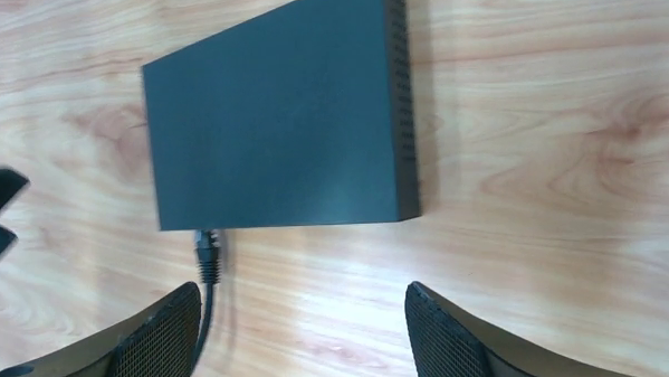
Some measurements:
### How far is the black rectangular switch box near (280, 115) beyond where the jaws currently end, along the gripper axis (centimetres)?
9.1

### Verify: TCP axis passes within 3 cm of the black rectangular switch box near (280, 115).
yep

